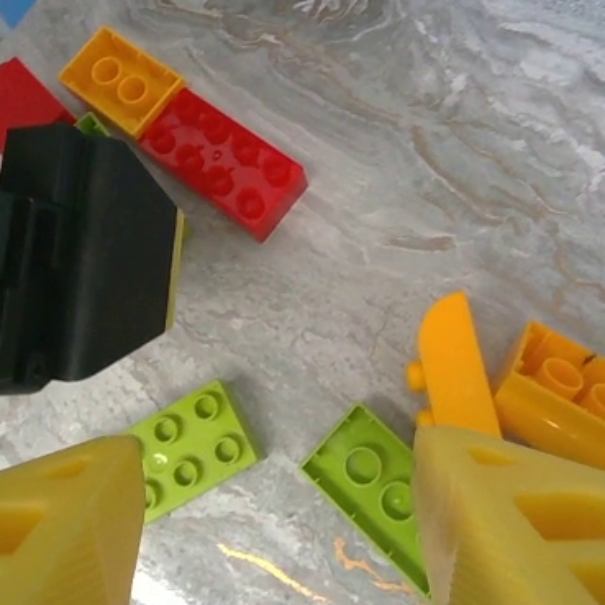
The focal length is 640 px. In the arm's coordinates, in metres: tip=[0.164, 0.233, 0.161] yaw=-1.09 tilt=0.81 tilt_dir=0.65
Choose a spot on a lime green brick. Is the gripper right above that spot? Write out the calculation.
Lime green brick: at (195, 443)
Where the gripper would land: (348, 456)
Error right in the picture ≈ -0.051 m
Error up in the picture ≈ 0.005 m
Picture right, in the arm's axes = (cos(yaw), sin(yaw)) = (cos(-1.09), sin(-1.09)) = (0.462, -0.887)
Picture up, in the arm's axes = (-sin(yaw), cos(yaw)) = (0.887, 0.462)
Move = error right × picture right + error up × picture up = -0.051 × (0.462, -0.887) + 0.005 × (0.887, 0.462) = (-0.019, 0.048) m
Target = tip + move = (0.164, 0.233) + (-0.019, 0.048) = (0.145, 0.281) m
Distance to move = √((-0.019)² + 0.048²) = 0.052 m
Lined up (within 0.02 m)? 0.052 ≥ 0.02, so no
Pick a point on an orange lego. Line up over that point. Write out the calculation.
Orange lego: at (564, 399)
Where the gripper would land: (348, 456)
Error right in the picture ≈ 0.069 m
Error up in the picture ≈ 0.016 m
Picture right, in the arm's axes = (cos(yaw), sin(yaw)) = (cos(-1.09), sin(-1.09)) = (0.462, -0.887)
Picture up, in the arm's axes = (-sin(yaw), cos(yaw)) = (0.887, 0.462)
Move = error right × picture right + error up × picture up = 0.069 × (0.462, -0.887) + 0.016 × (0.887, 0.462) = (0.046, -0.054) m
Target = tip + move = (0.164, 0.233) + (0.046, -0.054) = (0.210, 0.179) m
Distance to move = √(0.046² + (-0.054)²) = 0.071 m
Lined up to begin with (within 0.02 m)? 0.071 ≥ 0.02, so no
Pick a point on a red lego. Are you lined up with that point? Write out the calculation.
Red lego: at (222, 159)
Where the gripper would land: (348, 456)
Error right in the picture ≈ -0.041 m
Error up in the picture ≈ 0.111 m
Picture right, in the arm's axes = (cos(yaw), sin(yaw)) = (cos(-1.09), sin(-1.09)) = (0.462, -0.887)
Picture up, in the arm's axes = (-sin(yaw), cos(yaw)) = (0.887, 0.462)
Move = error right × picture right + error up × picture up = -0.041 × (0.462, -0.887) + 0.111 × (0.887, 0.462) = (0.080, 0.088) m
Target = tip + move = (0.164, 0.233) + (0.080, 0.088) = (0.244, 0.321) m
Distance to move = √(0.080² + 0.088²) = 0.119 m
Lined up (within 0.02 m)? 0.119 ≥ 0.02, so no
